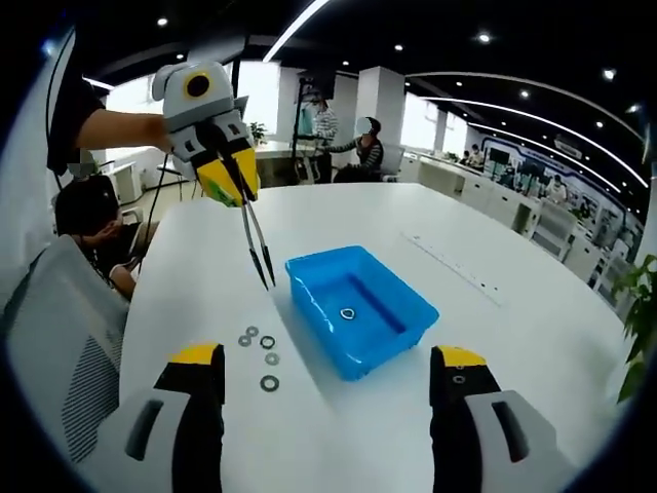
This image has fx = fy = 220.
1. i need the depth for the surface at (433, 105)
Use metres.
4.417 m
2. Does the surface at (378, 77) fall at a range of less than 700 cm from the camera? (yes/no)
Yes
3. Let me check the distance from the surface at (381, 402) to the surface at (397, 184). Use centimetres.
101.2 cm
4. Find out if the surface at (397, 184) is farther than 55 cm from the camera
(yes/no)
Yes
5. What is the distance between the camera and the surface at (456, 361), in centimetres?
8.1 cm
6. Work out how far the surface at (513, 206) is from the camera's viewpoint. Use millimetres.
1656 mm
